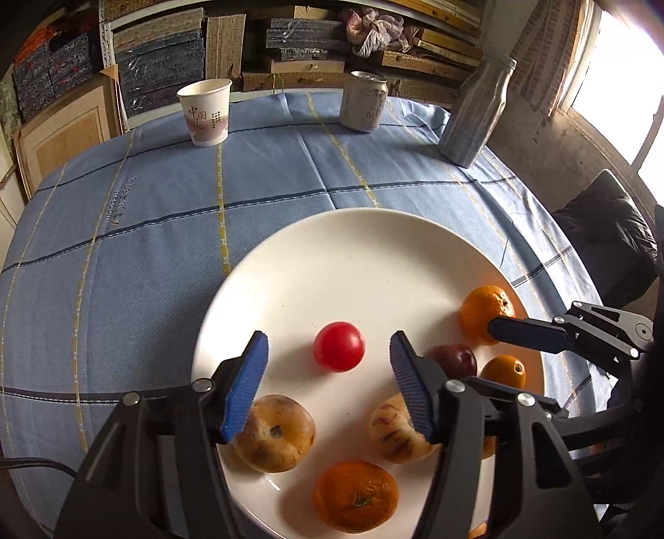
In the depth comparison of the tablecloth @ [166, 216] and the red tomato @ [339, 346], the closer one is the red tomato.
The camera sees the can @ [364, 102] at a depth of 0.303 meters.
Along the camera's viewing axis, the paper cup @ [205, 112] is 0.240 meters out.
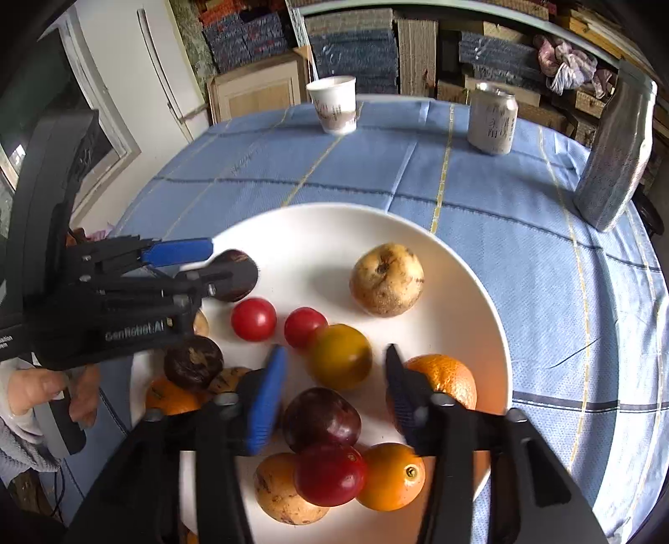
In the depth comparison of the orange tomato @ [393, 477] and the dark plum @ [322, 418], the closer one is the orange tomato.
The camera sees pixel [134, 286] at a depth of 0.094 meters.
Along the camera's viewing axis, pixel [517, 315] is 0.158 meters out.
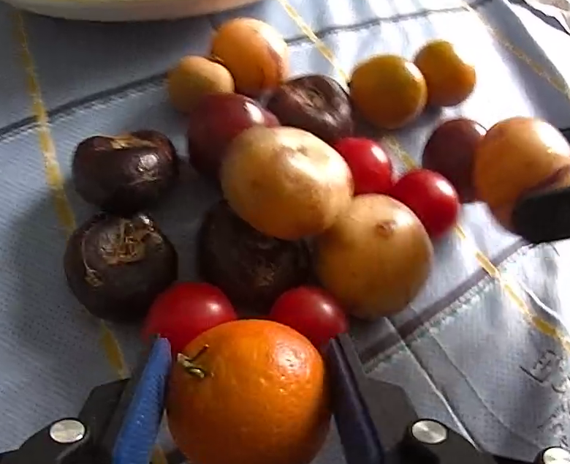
In the depth comparison of pixel [465, 285] and the orange @ [250, 402], the closer one is the orange @ [250, 402].
The camera sees pixel [297, 255] at a depth of 0.159 meters.
Along the camera's viewing axis, pixel [165, 375] is 0.104 meters out.
